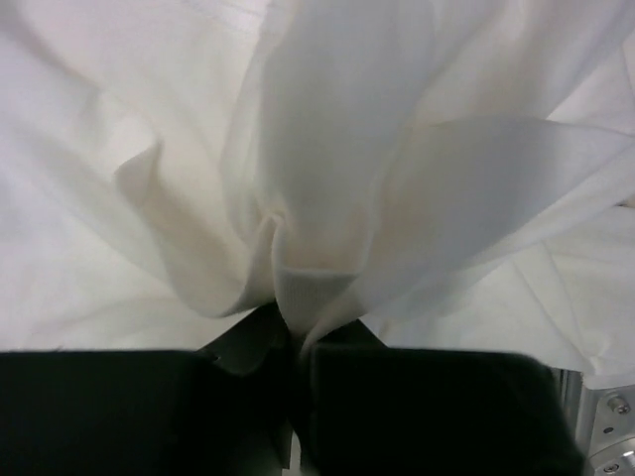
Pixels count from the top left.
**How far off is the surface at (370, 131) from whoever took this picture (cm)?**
14.7

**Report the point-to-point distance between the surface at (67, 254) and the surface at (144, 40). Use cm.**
8.9

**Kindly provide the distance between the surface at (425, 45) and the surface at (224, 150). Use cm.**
8.3

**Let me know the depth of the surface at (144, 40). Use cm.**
13.0

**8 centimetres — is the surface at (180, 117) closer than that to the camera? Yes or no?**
no

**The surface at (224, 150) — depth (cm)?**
14.3

